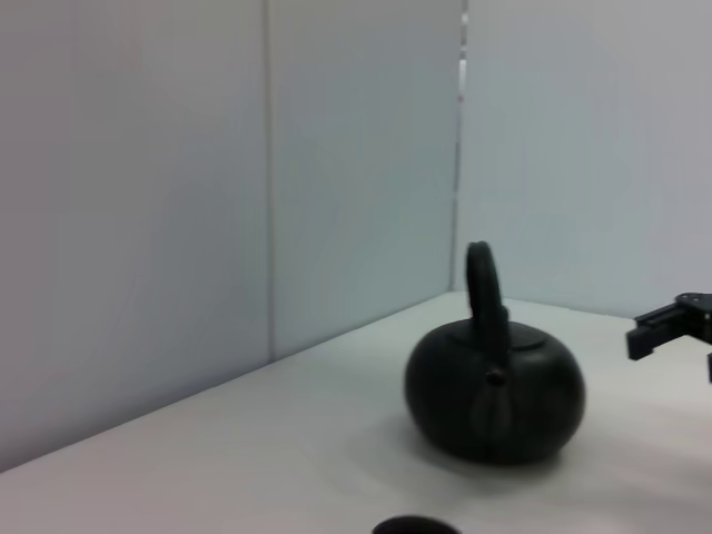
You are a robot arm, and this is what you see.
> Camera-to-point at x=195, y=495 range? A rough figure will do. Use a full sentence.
The distance between the lens and the point at x=195, y=495 is 17 in.
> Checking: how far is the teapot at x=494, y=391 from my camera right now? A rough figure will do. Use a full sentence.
The teapot at x=494, y=391 sits 16 in from the camera.
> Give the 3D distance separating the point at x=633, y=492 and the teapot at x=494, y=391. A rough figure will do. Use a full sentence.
Measured point to point, the point at x=633, y=492 and the teapot at x=494, y=391 are 5 in apart.
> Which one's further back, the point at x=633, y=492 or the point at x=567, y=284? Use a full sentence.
Between the point at x=633, y=492 and the point at x=567, y=284, the greater distance from the camera belongs to the point at x=567, y=284.
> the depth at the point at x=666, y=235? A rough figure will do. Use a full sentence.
From the lens, the point at x=666, y=235 is about 33 in away.
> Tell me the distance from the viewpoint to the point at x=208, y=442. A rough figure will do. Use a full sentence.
The image puts the point at x=208, y=442 at a depth of 20 in.
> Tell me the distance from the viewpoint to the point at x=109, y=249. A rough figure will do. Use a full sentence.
The z-distance from the camera to the point at x=109, y=249 is 20 in.
